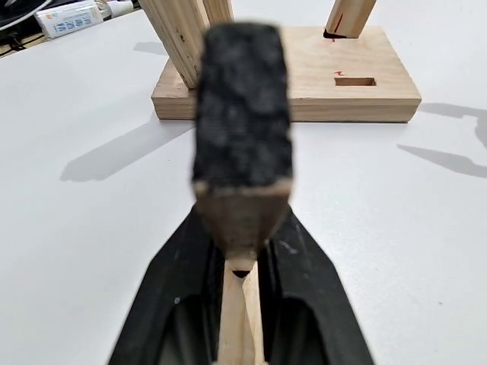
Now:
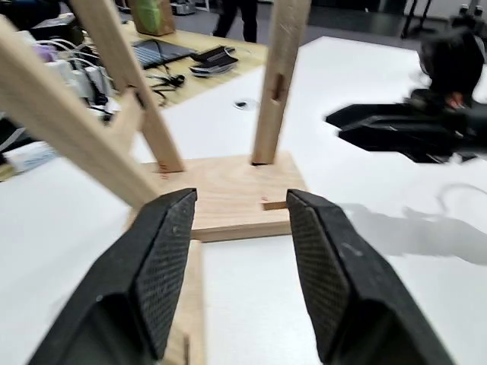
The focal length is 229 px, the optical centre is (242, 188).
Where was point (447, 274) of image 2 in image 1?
out of view
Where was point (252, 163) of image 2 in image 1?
[326, 35]
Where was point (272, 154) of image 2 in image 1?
[358, 20]
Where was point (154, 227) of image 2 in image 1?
on the gripper
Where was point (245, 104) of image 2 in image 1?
out of view
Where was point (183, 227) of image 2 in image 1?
on the gripper
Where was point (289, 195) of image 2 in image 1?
on the gripper
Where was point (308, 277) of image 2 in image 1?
on the gripper
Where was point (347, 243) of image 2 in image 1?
on the gripper
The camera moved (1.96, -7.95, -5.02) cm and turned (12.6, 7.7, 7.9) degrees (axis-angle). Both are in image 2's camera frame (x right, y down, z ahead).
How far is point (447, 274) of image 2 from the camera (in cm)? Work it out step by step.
Same point in image 1: out of view, so can't triangulate
Depth by eye ≈ 24.5 cm
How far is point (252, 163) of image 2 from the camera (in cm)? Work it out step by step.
Same point in image 1: (326, 35)
Lens distortion: small
Without the rotation = (326, 35) rotated by (-12.6, -7.7, -7.9) degrees = (270, 96)
Parallax in y = 96 - 163 = -67 px
Pixels from centre = 96 - 188 = -92 px
Depth = (focal length × move down - pixels from centre × move ahead) / parallax = (229 × (-7.95) - (-92) × (-5.02)) / (-67) = (-1820.55 - 461.84) / (-67) = -2282.39 / (-67) = 34.1 cm
